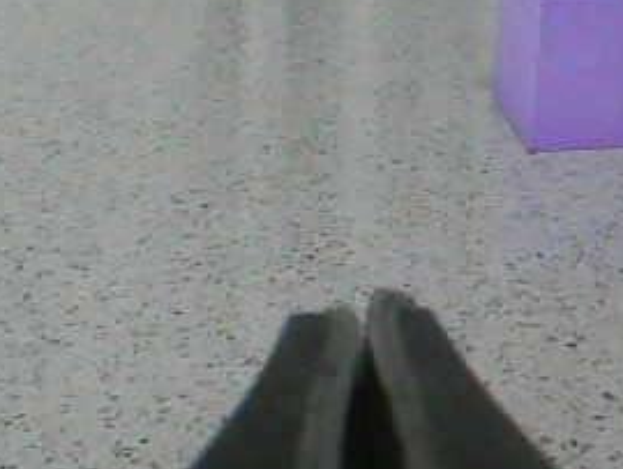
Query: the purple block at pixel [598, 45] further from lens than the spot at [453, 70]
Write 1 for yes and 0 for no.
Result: 0
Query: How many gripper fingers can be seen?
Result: Two gripper fingers can be seen.
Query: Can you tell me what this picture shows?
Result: A dark two-fingered gripper reaches over a speckled grey surface, with part of a purple block-like object at the upper right.
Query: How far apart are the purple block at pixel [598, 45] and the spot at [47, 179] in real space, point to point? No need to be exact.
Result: Around 20 cm.
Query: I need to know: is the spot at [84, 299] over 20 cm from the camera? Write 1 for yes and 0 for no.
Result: 1
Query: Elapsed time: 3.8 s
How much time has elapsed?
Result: The elapsed time is 3.8 s.
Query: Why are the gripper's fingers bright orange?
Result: They aren't; they're dark grey.
